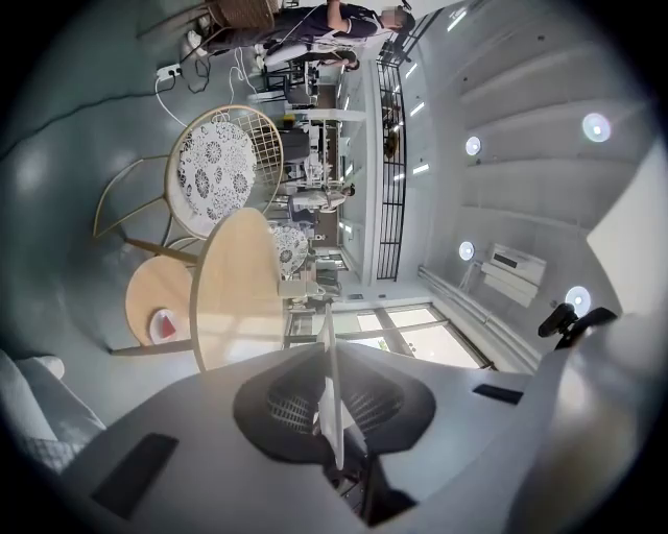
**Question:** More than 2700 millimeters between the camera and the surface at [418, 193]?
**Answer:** Yes

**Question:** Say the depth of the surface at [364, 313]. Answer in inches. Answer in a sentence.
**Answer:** The camera is separated from the surface at [364, 313] by 156.4 inches.

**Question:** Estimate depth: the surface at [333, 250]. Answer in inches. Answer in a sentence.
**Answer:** The surface at [333, 250] sits 254.0 inches from the camera.

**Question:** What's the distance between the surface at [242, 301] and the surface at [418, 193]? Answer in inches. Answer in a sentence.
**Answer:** Going straight from the surface at [242, 301] to the surface at [418, 193] covers 217.0 inches.

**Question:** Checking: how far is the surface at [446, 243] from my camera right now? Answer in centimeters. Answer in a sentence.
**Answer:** Seen from the camera, the surface at [446, 243] lies at a depth of 448.7 centimeters.

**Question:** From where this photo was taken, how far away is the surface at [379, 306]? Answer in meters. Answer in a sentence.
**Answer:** Looking through the camera, the surface at [379, 306] is about 4.074 meters away.

